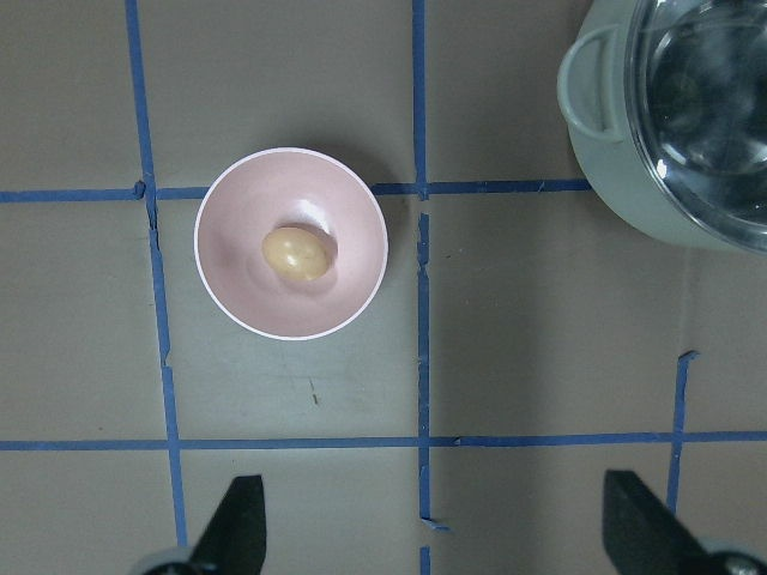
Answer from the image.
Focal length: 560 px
In the image, which direction should the egg at (294, 252) be nudged to increase its distance from the lid at (696, 66), right or left?
A: left
B: right
=> A
After rotating the picture a whole turn, is the lid at (696, 66) on the right or left of the egg at (294, 252)?
A: left
B: right
=> B
Ranking the objects by how close they appear to the image's bottom edge, closest first, does the egg at (294, 252) rank above the lid at (696, 66)?
A: yes
B: no
=> A
